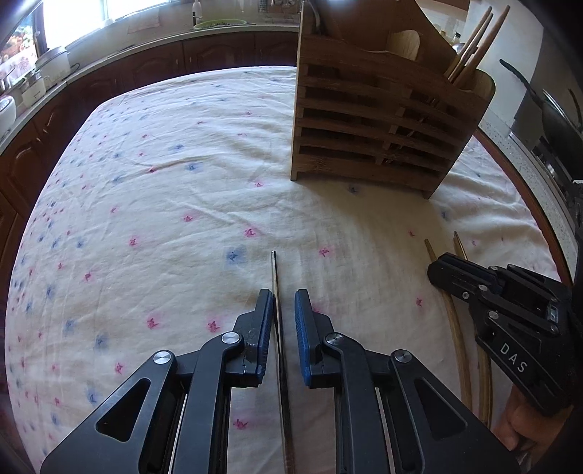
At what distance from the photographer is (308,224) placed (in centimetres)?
15.5

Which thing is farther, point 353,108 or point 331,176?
point 331,176

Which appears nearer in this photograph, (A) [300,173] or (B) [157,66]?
(A) [300,173]

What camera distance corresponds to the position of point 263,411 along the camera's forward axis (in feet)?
0.299

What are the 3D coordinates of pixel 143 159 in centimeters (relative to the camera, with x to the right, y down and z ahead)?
(-13.8, -8.1, 18.6)

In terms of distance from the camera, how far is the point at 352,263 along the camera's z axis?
141mm

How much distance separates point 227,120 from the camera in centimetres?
22.5

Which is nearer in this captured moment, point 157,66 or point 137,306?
point 137,306

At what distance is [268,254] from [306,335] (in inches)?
2.60

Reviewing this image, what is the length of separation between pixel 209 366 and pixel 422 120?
18.4cm

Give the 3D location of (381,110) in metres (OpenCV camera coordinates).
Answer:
(0.066, -0.084, 0.119)

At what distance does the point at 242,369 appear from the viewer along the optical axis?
0.067 metres

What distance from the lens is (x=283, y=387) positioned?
9.9 centimetres

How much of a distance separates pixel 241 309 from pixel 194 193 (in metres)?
0.097

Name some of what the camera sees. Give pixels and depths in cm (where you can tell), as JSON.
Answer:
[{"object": "thin metal chopstick", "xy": [274, 269], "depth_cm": 13.5}, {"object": "dark pan", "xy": [547, 109]}, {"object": "tablecloth", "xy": [164, 182], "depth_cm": 16.8}, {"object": "slatted wooden utensil holder", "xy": [371, 120], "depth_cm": 12.8}]

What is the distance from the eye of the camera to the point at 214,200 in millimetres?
160

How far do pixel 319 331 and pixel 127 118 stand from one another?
0.359 m

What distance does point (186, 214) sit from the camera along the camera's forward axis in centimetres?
15.2
